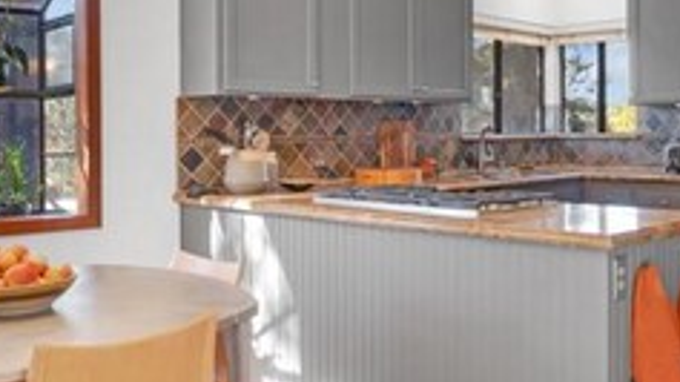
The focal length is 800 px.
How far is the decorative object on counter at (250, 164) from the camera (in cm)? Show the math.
Opposite edges: (253, 127), (253, 194)
True size ≈ 32.3 cm
Size in the image = 194 - 127 = 67 px
Depth = focal length × true size / size in the image = 800 × 32.3 / 67 = 385.7 cm
